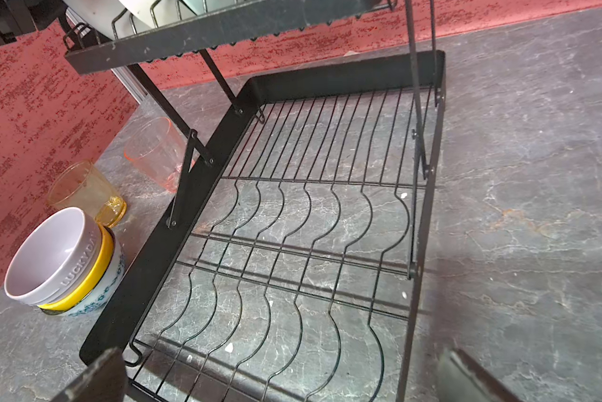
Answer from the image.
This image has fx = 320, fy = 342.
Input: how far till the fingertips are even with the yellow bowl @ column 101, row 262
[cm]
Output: 24.8 centimetres.
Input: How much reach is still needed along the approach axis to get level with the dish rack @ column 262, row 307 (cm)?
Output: I'd say 18.6 centimetres.
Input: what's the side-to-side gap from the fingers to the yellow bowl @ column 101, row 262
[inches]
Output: 8.3 inches to the left or so.
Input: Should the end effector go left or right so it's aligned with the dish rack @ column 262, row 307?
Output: Left, I think.
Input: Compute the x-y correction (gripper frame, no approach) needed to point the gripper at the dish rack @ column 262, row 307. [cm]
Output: Move 1.3 centimetres to the left and 17.1 centimetres down.
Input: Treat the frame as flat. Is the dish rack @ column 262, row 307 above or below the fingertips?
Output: The dish rack @ column 262, row 307 appears above the fingertips in the frame.
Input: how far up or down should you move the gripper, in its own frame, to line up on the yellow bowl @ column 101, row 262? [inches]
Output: Shift 6.5 inches down.
